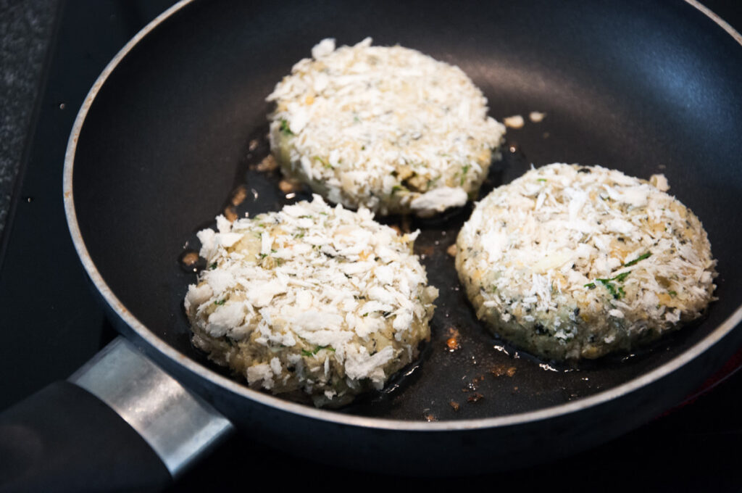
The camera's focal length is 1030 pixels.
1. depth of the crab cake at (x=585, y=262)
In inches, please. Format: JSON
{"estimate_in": 12.9}
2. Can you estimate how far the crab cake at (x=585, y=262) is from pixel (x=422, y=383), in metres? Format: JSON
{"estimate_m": 0.065}
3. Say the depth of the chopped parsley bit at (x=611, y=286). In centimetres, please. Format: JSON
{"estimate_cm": 32.4}
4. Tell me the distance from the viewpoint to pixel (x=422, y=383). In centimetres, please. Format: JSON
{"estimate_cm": 33.6}
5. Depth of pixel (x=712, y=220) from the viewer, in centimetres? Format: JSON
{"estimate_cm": 36.5}
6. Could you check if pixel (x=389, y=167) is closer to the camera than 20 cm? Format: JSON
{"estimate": false}
